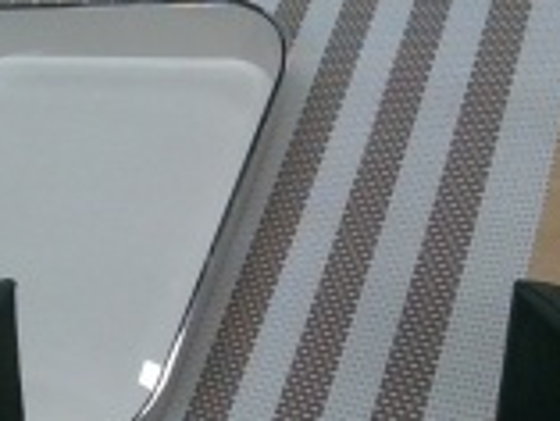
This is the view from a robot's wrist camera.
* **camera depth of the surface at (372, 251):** 8.0 inches
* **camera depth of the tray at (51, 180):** 9.8 inches
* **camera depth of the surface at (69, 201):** 9.6 inches
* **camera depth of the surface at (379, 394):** 7.1 inches
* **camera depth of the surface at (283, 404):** 7.3 inches
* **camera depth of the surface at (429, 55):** 9.2 inches
